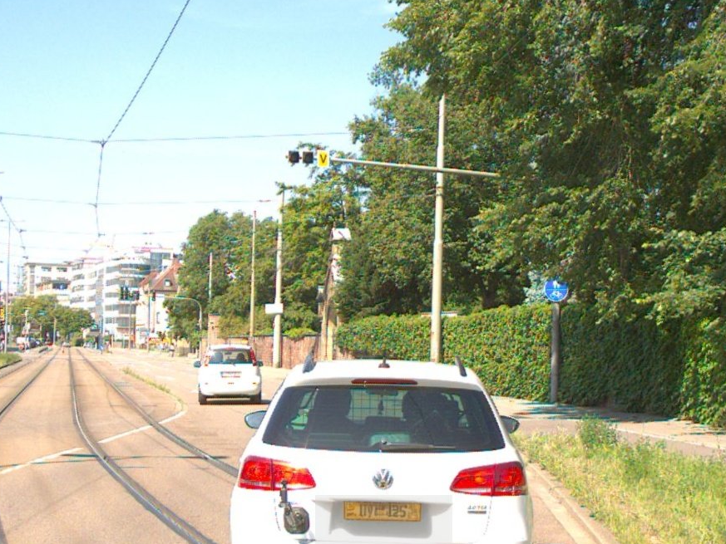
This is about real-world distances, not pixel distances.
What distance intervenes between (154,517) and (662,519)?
182 inches

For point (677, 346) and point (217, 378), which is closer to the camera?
point (677, 346)

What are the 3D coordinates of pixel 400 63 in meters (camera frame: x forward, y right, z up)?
(25.83, 0.71, 3.78)

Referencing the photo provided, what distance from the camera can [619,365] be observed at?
31142 millimetres

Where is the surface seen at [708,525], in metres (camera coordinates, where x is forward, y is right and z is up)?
(10.84, 2.81, -1.96)

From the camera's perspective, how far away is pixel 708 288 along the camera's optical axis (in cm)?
2245

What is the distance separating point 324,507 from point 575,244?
757 inches

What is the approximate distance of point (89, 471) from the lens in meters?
16.8

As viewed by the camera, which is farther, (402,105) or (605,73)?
(402,105)

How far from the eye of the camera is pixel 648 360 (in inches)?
1166

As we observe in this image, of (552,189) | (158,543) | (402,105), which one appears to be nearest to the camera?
(158,543)

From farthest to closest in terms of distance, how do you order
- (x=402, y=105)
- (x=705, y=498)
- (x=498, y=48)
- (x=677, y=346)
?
(x=402, y=105) > (x=677, y=346) > (x=498, y=48) > (x=705, y=498)

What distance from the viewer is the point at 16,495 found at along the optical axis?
1393cm

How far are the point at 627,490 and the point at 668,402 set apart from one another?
14.7 metres

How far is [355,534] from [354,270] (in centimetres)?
5359

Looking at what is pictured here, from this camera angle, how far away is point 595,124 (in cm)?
2470

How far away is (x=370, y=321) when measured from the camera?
55.3 metres

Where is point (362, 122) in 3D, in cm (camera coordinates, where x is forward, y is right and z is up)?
(6791, -6, 717)

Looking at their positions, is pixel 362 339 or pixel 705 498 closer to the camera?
pixel 705 498

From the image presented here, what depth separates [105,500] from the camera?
13.6m

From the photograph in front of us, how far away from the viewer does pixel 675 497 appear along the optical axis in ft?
43.2

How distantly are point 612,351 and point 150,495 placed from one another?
18508mm

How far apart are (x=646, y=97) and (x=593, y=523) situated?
50.8 ft
